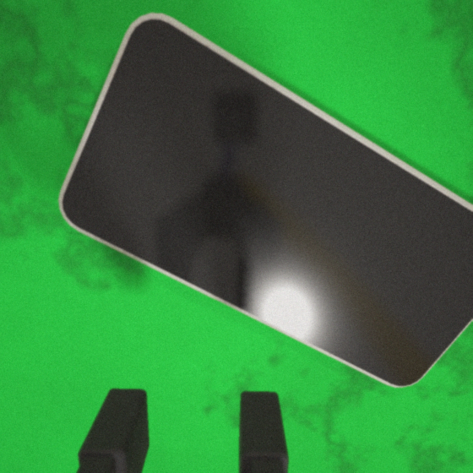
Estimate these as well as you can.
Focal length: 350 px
| sideways and up-down end effector shift to the phone at x=270, y=206 (millimetres; count left and down as positive) | [-25, -56] |
| sideways and up-down end effector shift to the spot at pixel x=274, y=230 (millimetres; use signs: + is left and down) | [-26, -47] |
| sideways and up-down end effector shift to the spot at pixel x=443, y=443 (millimetres; use signs: + is left and down) | [-112, 62] |
| sideways and up-down end effector shift to the spot at pixel x=376, y=161 (millimetres; positive means left and down) | [-60, -71] |
| approach-axis distance from the gripper tips to the spot at pixel x=274, y=230 (millimetres) | 38 |
| forward reach from the jaw tips to the phone at x=270, y=206 (millimetres) | 38 |
